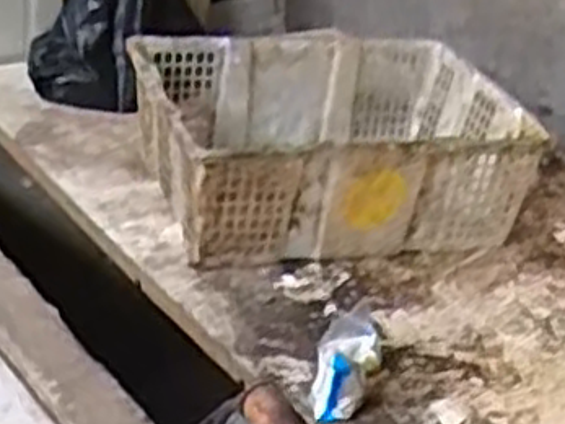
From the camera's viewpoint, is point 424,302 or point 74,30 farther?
point 74,30

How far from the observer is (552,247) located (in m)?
1.435

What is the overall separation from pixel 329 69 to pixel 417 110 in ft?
0.518

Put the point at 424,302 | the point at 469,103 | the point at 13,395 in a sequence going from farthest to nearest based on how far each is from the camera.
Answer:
the point at 469,103, the point at 424,302, the point at 13,395

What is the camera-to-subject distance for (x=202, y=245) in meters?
1.253

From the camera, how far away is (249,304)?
1.221 metres

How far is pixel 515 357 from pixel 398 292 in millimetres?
160

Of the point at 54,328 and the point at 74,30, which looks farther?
the point at 74,30

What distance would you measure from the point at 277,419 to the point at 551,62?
1264mm

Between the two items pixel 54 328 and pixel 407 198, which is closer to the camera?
pixel 54 328

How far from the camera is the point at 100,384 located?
1.104 m

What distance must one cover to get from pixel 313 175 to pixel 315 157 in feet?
0.079

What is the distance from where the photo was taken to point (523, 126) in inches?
54.77

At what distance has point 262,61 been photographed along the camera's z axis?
1.522 m

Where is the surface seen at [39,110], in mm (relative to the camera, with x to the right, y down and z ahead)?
(-355, -149, 1576)

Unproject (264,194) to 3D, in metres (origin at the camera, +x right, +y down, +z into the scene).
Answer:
(-0.021, -0.019, 1.234)

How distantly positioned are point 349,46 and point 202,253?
45.0 cm

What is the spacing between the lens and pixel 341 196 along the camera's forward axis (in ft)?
4.190

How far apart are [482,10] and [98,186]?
726 millimetres

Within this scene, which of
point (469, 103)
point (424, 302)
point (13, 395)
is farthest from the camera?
point (469, 103)

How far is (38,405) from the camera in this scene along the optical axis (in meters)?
1.070

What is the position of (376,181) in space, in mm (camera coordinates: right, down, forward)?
(112, -36, 1285)

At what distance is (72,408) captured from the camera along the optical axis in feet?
3.495
